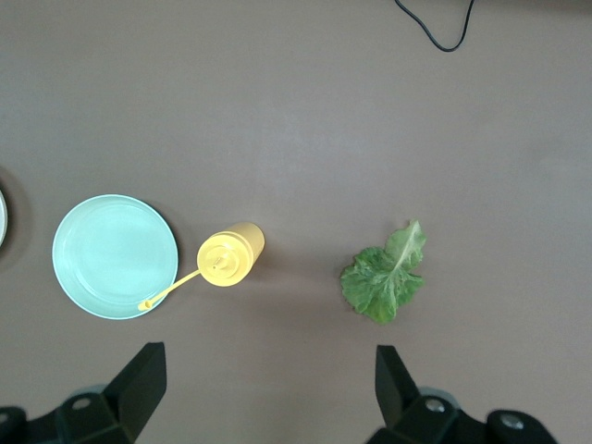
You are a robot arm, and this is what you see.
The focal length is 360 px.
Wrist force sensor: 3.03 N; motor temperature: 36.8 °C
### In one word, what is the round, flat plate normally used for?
Serving

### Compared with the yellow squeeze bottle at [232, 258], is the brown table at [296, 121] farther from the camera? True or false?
True

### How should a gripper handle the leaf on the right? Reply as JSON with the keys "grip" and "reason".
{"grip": "light pinch", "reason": "It is thin and soft, so it tears or bruises easily."}

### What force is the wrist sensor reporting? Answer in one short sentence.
The wrist force sensor reads 3.03 N.

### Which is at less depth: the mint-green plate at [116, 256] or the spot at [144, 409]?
The spot at [144, 409]

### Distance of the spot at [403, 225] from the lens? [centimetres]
About 57.5 cm

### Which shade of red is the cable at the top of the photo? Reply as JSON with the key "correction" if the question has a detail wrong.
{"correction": "The cable is dark, not red."}

